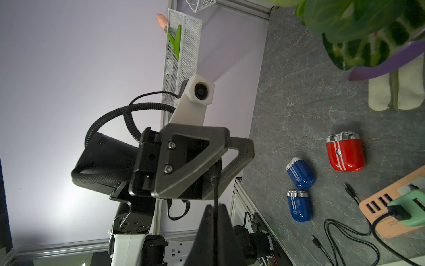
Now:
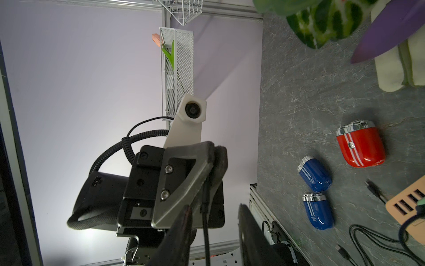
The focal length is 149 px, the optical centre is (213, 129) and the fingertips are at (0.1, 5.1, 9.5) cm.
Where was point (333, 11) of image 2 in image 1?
[364, 42]
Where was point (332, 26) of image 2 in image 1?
[362, 54]
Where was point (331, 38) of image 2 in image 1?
[358, 64]
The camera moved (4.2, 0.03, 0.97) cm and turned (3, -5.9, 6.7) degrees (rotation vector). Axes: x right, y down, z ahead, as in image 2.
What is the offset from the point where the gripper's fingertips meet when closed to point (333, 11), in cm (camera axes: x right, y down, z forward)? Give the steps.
In image 1: (364, 42)
Lens distortion: small
With the camera's turn undone = (364, 42) rotated by (-3, 5.9, -6.7) degrees = (380, 24)
Parallax in x = 380 − 333 = 47 px
Pixels from centre = 380 − 213 = 167 px
Depth = (focal length × move right − pixels from centre × move ahead) ÷ parallax = (149 × 4.2 − 167 × 0.97) ÷ 47 = (625.8 − 161.99) ÷ 47 = 463.81 ÷ 47 = 9.9 cm
Right of the camera ≈ 8.0 cm
Down from the camera ≈ -7.3 cm
Offset = (right, down, depth) − fingertips = (8.0, -7.3, 9.9) − (0.1, 5.1, 9.5) = (7.9, -12.4, 0.4) cm
If I closed now, would that point be between the fingertips? no
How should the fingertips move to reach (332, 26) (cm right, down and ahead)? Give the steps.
In image 1: (362, 54)
Lens distortion: small
With the camera's turn undone = (362, 54) rotated by (-3, 5.9, -6.7) degrees = (380, 37)
Parallax in x = 380 − 332 = 48 px
Pixels from centre = 380 − 213 = 167 px
Depth = (focal length × move right − pixels from centre × move ahead) ÷ parallax = (149 × 4.2 − 167 × 0.97) ÷ 48 = (625.8 − 161.99) ÷ 48 = 463.81 ÷ 48 = 9.7 cm
Right of the camera ≈ 7.8 cm
Down from the camera ≈ -6.3 cm
Offset = (right, down, depth) − fingertips = (7.8, -6.3, 9.7) − (0.1, 5.1, 9.5) = (7.7, -11.4, 0.2) cm
If I closed now, would that point be between the fingertips? no
